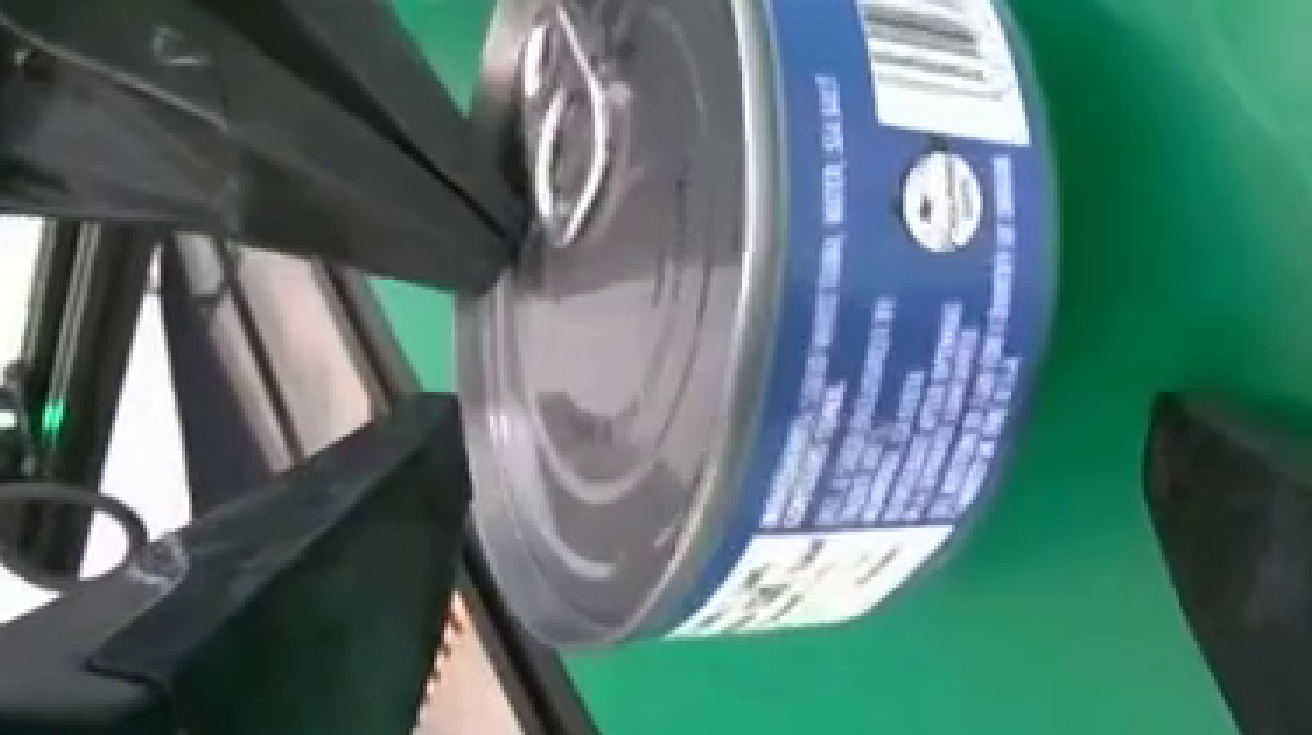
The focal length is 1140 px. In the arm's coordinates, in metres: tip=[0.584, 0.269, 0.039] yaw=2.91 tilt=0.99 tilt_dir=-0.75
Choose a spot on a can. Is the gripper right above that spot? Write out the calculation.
Can: at (767, 232)
Going straight down, the gripper lands at: (833, 449)
Error right in the image ~ 0.005 m (measured in the arm's xy plane; from this camera angle, the point appears left of the landing spot)
Error up in the image ~ 0.020 m
Image right, in the arm's axes = (cos(yaw), sin(yaw)) = (cos(2.91), sin(2.91)) = (-0.973, 0.230)
Image up, in the arm's axes = (-sin(yaw), cos(yaw)) = (-0.230, -0.973)
Move = error right * image right + error up * image up = 0.005 * (-0.973, 0.230) + 0.020 * (-0.230, -0.973) = (-0.009, -0.018) m
Target = tip + move = (0.584, 0.269) + (-0.009, -0.018) = (0.575, 0.251) m
Length of the move = sqrt((-0.009)**2 + (-0.018)**2) = 0.02012 m
Lined up (within 0.02 m)? 0.02012 >= 0.02, so no
